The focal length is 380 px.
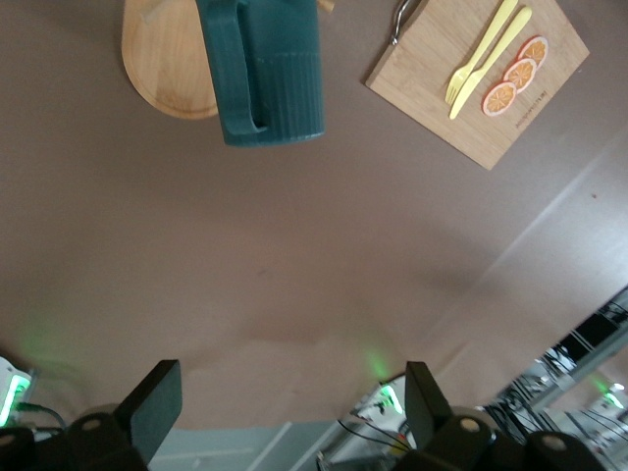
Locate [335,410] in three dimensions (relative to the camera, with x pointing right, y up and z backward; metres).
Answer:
(0.055, -0.517, -1.146)

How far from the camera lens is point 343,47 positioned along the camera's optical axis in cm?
49.8

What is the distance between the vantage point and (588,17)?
60.3 centimetres

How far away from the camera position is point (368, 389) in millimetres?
1139

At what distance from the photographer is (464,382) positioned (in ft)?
4.547

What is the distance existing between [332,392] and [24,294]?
78.4 cm

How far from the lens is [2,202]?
1.531 feet

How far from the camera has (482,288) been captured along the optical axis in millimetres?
1016

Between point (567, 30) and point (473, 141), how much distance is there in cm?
20.6

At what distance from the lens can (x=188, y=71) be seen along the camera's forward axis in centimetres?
44.1

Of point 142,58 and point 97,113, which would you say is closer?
point 142,58

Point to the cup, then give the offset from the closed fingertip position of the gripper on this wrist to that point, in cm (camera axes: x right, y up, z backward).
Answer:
[271,73], offset (-1.8, 16.5, -7.0)

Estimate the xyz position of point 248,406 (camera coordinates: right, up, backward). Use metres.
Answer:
(-0.173, -0.423, -0.959)

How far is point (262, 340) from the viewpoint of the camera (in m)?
0.815

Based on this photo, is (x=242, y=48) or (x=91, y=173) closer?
(x=242, y=48)

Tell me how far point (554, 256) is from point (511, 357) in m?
0.534

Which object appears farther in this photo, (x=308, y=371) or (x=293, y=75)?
(x=308, y=371)

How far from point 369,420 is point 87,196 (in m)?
1.116
